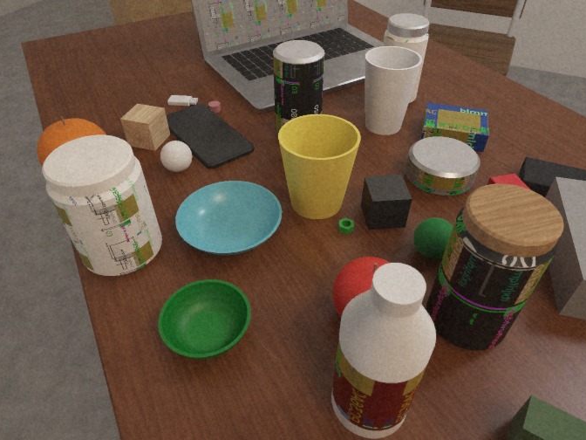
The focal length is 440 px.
what's the real distance the can @ column 297, row 80 to point column 361, row 189
a. 1.5 in
b. 3.1 in
c. 6.2 in
c
Quick one: depth of the cup @ column 389, row 86?
a. 22.7 in
b. 48.1 in
a
Can you tell how far the bowl @ column 204, row 319 is from the camera?
a. 7.7 in
b. 1.7 in
c. 16.1 in
d. 3.7 in
c
Seen from the camera, which is farther off, the ball @ column 432, row 237 or the can @ column 297, row 80?
a. the ball
b. the can
b
Camera distance of point column 374, row 51?
a. 23.8 in
b. 40.1 in
a
